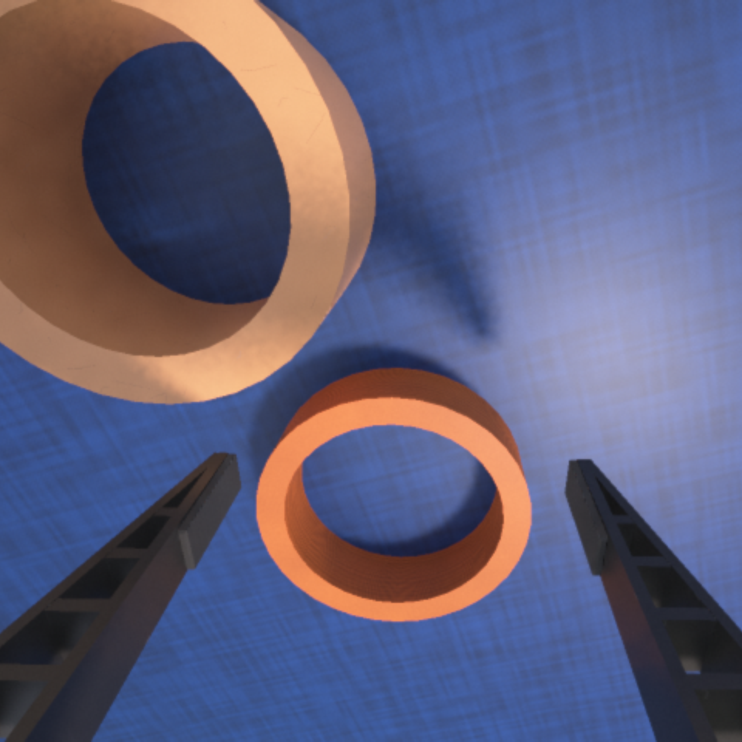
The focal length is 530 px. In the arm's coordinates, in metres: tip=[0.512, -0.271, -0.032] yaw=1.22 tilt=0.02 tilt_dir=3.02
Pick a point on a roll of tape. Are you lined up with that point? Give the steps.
Roll of tape: pixel (377, 574)
Going straight down, the gripper lands at: (411, 414)
Error right in the picture ~ -0.015 m
Error up in the picture ~ -0.079 m
Picture right, in the arm's axes = (cos(yaw), sin(yaw)) = (cos(1.22), sin(1.22)) = (0.344, 0.939)
Picture up, in the arm's axes = (-sin(yaw), cos(yaw)) = (-0.939, 0.344)
Move = error right * picture right + error up * picture up = -0.015 * (0.344, 0.939) + (-0.079) * (-0.939, 0.344) = (0.069, -0.041) m
Goal = tip + move = (0.512, -0.271) + (0.069, -0.041) = (0.581, -0.312) m
Distance to move = sqrt(0.069**2 + (-0.041)**2) = 0.080 m
Lined up (within 0.02 m)? 0.080 >= 0.02, so no
